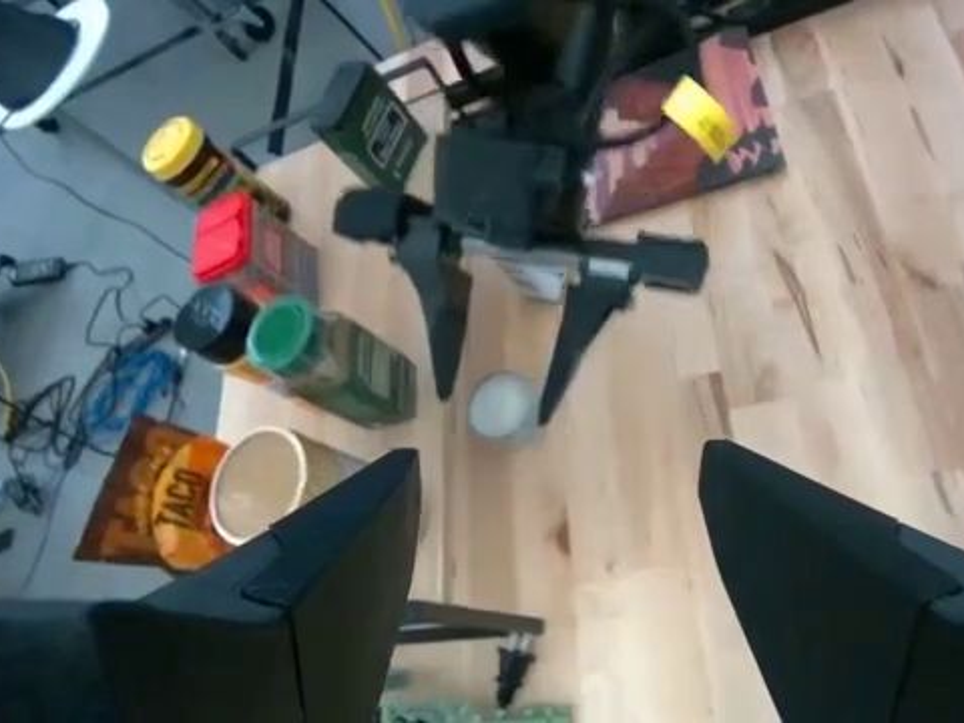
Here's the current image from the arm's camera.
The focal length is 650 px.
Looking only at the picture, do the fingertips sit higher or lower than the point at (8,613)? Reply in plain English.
The fingertips are higher in the picture.
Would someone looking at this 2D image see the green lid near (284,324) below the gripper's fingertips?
No.
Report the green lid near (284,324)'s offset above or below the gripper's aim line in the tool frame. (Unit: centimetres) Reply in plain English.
Move 4.0 cm down.
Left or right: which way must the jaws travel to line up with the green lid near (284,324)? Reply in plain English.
Left!
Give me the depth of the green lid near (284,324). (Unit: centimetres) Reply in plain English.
Estimated at 34.2 cm.
